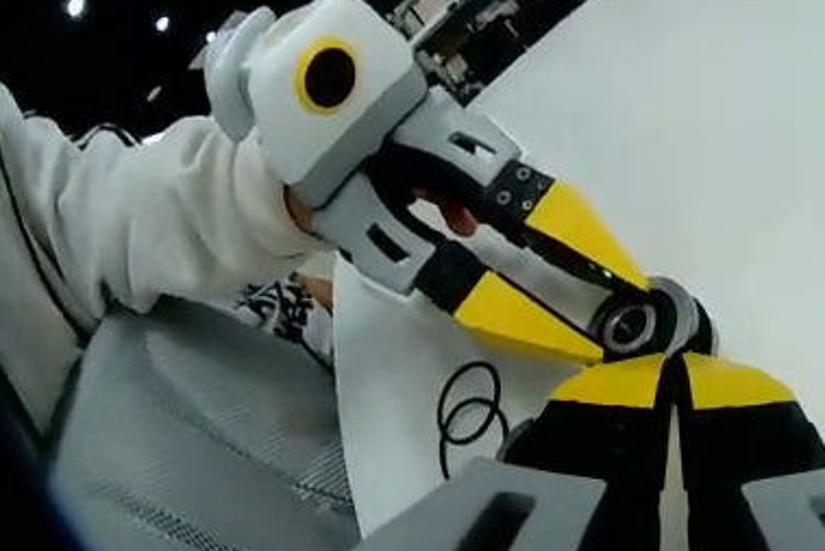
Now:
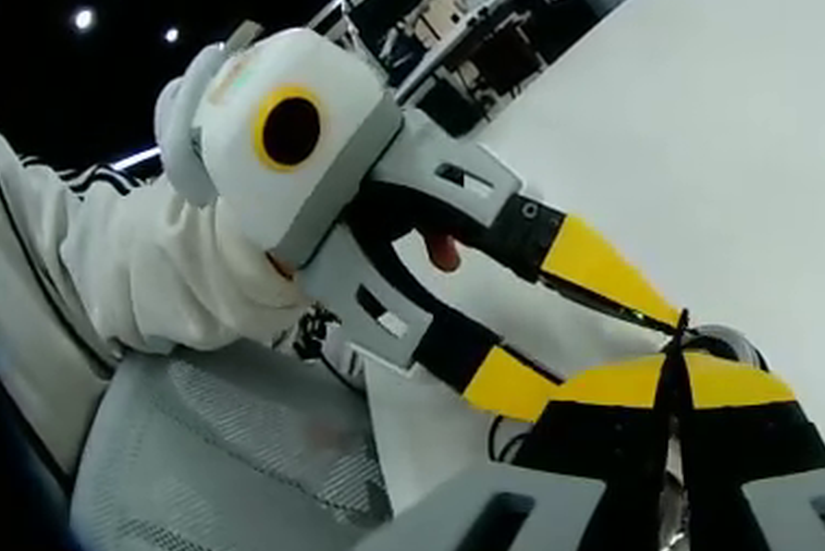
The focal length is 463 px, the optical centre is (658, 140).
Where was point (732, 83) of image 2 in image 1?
[710, 57]
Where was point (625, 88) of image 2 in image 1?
[606, 66]
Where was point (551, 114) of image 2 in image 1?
[532, 93]
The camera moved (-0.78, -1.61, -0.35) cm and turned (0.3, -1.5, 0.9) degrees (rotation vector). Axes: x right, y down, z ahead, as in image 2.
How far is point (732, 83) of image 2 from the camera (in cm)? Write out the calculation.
Match in image 1: (710, 57)
Lens distortion: small
Corrected for the turn = (710, 57) rotated by (-0.3, 1.5, -0.9) degrees = (721, 58)
Parallax in y = 58 - 83 = -25 px
Pixels from centre = 58 - 140 = -82 px
Depth = (focal length × move down - pixels from centre × move ahead) / parallax = (463 × (-1.61) - (-82) × (-0.35)) / (-25) = (-745.43 - 28.7) / (-25) = -774.13 / (-25) = 31.0 cm
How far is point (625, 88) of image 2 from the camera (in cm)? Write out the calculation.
Match in image 1: (606, 66)
Lens distortion: small
Corrected for the turn = (606, 66) rotated by (-0.3, 1.5, -0.9) degrees = (617, 69)
Parallax in y = 69 - 88 = -19 px
Pixels from centre = 69 - 140 = -71 px
Depth = (focal length × move down - pixels from centre × move ahead) / parallax = (463 × (-1.61) - (-71) × (-0.35)) / (-19) = (-745.43 - 24.85) / (-19) = -770.28 / (-19) = 40.5 cm
